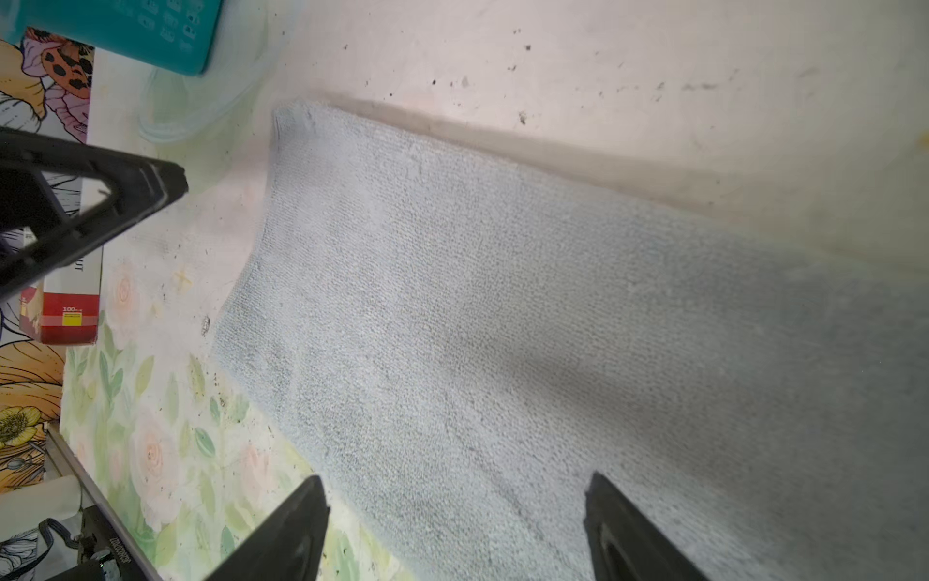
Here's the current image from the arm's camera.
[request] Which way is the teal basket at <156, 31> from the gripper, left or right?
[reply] For the teal basket at <156, 31>, it's left.
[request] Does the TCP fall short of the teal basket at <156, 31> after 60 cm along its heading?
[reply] No
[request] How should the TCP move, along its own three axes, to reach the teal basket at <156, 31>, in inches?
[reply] Move 8.8 in to the left, 6.0 in up and 9.9 in forward.
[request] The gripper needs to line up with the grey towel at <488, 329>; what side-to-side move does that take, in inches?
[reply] From here, 0.7 in to the right.
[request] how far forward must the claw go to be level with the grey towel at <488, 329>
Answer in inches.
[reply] 2.6 in in the pointing direction.
